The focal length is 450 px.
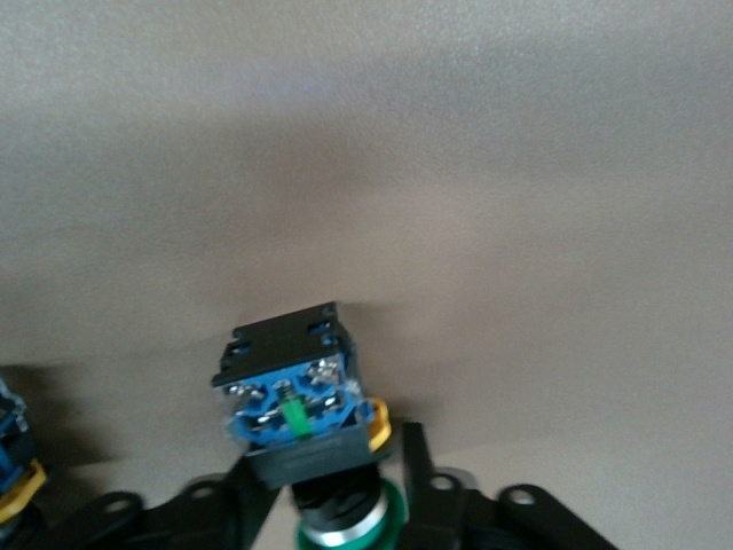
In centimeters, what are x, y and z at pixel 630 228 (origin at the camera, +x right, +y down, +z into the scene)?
(7.9, -1.6, 13.4)

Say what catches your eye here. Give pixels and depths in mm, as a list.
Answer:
- green-capped button (298,401): 107 mm

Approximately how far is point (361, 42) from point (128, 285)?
9.0 cm

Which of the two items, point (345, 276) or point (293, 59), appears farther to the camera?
point (345, 276)

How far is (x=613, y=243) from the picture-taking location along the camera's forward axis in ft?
0.445

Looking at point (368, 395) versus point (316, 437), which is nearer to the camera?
point (316, 437)

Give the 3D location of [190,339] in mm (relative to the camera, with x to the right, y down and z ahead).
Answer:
(-54, 18, 134)

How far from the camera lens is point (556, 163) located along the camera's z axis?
123 mm

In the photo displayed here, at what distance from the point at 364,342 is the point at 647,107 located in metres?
0.104

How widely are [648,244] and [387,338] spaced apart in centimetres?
8.7

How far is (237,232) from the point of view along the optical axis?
122 millimetres

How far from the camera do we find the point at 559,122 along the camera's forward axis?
4.67 inches

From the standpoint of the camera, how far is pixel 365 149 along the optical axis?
0.381ft

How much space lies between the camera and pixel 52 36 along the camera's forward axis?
0.322ft

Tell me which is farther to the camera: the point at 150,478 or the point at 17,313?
the point at 150,478

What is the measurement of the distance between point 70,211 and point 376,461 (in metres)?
0.104

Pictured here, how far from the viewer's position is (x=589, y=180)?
126mm

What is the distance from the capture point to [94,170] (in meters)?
0.111
